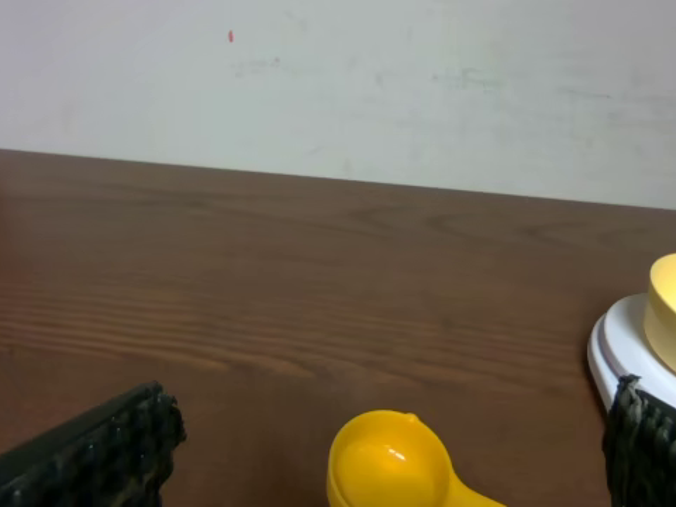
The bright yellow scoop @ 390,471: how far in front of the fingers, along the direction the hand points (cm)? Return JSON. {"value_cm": 10.0}
